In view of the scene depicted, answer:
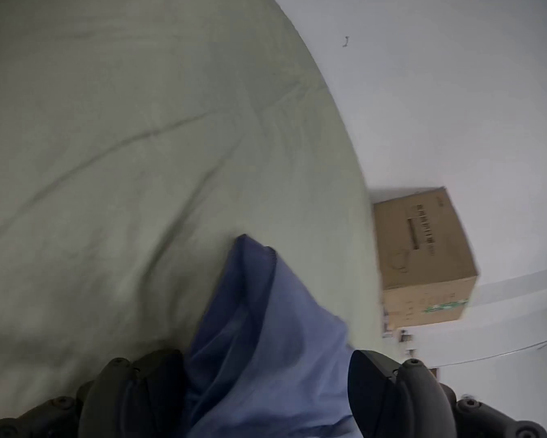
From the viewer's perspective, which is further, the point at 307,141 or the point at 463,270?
the point at 463,270

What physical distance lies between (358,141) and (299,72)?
74.7 centimetres

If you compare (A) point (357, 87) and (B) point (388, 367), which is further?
(A) point (357, 87)

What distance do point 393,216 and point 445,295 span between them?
524 millimetres

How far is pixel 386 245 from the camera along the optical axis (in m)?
1.103

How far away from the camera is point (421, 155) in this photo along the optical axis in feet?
3.460

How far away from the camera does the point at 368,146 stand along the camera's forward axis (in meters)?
1.107

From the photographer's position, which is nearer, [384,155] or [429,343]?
[384,155]

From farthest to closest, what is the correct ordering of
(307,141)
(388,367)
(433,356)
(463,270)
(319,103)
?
(433,356) > (463,270) > (319,103) > (307,141) > (388,367)

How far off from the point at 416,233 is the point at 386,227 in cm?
17.3

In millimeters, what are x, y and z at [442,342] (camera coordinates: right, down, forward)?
(2291, 1552, 2232)

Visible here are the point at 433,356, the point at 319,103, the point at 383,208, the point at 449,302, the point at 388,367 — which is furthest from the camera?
the point at 433,356

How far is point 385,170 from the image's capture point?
1.177 m

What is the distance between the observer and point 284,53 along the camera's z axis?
0.391 meters

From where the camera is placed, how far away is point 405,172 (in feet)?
3.790

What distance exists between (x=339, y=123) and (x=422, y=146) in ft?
1.817

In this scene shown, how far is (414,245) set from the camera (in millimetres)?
1016

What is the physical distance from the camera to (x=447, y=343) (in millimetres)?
2178

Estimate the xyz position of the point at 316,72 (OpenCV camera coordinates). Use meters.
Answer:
(0.160, -0.552, 0.750)

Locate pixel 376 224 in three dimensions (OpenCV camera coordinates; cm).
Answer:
(58.6, 2.2, 123.3)

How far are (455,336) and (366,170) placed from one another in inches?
109.97

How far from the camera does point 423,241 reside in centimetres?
100.2

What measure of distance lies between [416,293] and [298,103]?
98.0 cm
